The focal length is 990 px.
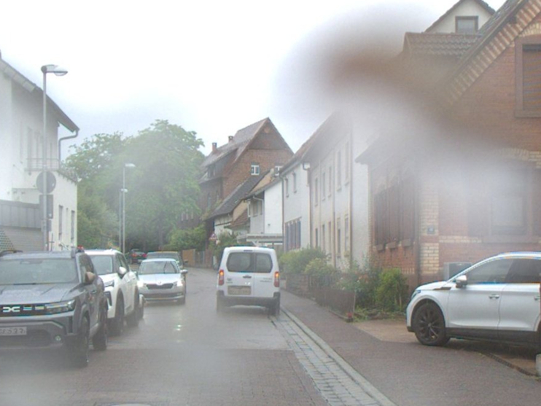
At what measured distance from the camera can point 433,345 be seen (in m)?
16.8

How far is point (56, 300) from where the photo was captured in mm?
13400

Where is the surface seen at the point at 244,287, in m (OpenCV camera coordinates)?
(-0.72, 2.18, 26.75)

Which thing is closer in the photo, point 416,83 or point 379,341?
point 379,341

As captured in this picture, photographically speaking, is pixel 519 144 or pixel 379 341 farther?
pixel 519 144

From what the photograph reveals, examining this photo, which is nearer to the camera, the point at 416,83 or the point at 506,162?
the point at 506,162

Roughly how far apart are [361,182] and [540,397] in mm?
25569

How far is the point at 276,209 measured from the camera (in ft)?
259

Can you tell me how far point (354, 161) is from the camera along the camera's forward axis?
121 feet

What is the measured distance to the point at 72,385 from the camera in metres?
12.6

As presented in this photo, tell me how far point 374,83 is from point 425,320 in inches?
817

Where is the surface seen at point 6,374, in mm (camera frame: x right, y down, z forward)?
(-3747, 2312, 13881)

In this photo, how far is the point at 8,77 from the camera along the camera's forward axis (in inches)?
1420

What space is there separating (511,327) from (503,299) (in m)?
0.44

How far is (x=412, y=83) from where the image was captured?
26.0m

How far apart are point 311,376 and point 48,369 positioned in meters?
3.85

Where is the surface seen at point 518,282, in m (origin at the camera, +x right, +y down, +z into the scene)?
(3.91, 1.20, 15.73)

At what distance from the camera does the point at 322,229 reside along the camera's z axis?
48440 millimetres

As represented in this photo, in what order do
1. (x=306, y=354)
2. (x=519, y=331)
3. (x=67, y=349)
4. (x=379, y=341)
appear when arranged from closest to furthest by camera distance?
(x=67, y=349) < (x=519, y=331) < (x=306, y=354) < (x=379, y=341)

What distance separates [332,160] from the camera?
4459 centimetres

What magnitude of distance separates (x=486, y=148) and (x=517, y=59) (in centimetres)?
222

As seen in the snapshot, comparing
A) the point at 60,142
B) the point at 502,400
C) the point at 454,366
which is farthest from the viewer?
the point at 60,142

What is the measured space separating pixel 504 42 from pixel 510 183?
326 centimetres
